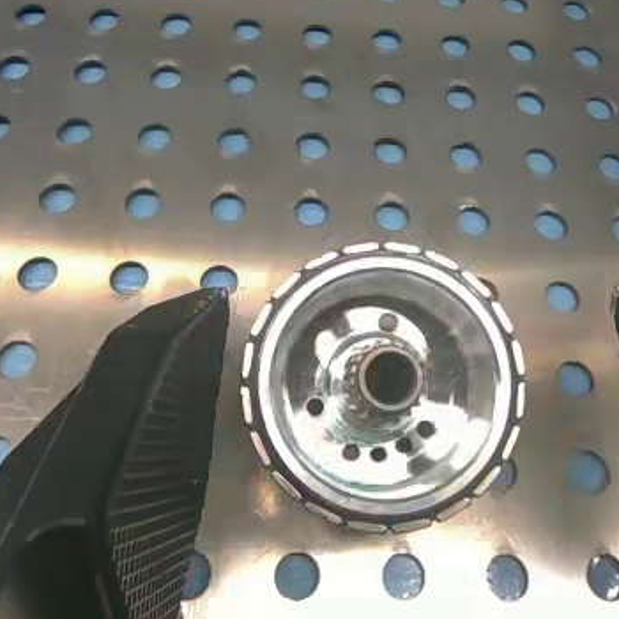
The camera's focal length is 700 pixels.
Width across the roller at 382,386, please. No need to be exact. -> 0.04 m
